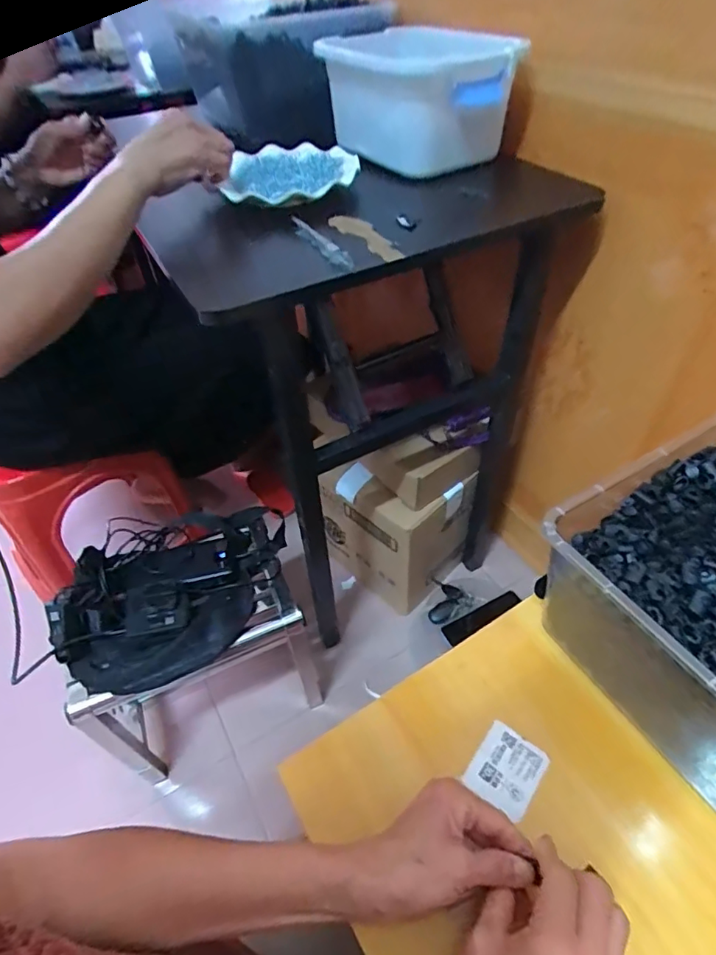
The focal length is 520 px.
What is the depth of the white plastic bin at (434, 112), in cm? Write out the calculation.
Opposite edges: (313, 50), (529, 50)
Actual span ≈ 28.6 cm
Span in the image = 529 - 313 = 216 px
Depth = focal length · actual span / span in the image = 520 · 28.6 / 216 = 68.9 cm
